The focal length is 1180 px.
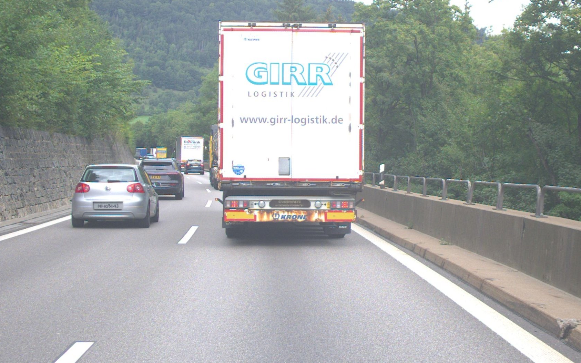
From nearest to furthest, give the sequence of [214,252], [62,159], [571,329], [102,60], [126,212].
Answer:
[571,329], [214,252], [126,212], [62,159], [102,60]

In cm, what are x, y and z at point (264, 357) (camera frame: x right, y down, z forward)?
(-20, 136, 917)

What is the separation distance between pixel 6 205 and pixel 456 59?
3039 centimetres

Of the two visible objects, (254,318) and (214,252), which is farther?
(214,252)

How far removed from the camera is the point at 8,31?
96.3 feet

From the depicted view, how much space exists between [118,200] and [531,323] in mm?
15465

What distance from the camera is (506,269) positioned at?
1540cm

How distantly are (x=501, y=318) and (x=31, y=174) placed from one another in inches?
862

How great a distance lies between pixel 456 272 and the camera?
1619 cm

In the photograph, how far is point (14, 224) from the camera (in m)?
26.7

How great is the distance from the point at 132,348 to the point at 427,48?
53937 mm

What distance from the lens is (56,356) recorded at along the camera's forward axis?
30.3ft

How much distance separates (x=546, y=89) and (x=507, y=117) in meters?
4.63

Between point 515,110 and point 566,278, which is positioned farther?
point 515,110

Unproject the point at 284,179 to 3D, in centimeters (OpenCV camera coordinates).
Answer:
(-10, -3, 1999)

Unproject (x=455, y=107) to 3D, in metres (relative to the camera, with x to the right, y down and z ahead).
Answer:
(7.11, -3.17, 50.90)

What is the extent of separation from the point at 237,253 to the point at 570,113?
20.9 metres

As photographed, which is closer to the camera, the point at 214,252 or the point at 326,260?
the point at 326,260

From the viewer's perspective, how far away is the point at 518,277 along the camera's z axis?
14.3m

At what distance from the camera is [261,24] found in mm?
19849

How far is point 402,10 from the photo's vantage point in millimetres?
54629

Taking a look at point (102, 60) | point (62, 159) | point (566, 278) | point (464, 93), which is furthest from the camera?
point (464, 93)

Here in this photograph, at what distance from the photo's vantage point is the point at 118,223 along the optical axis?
27.8 metres
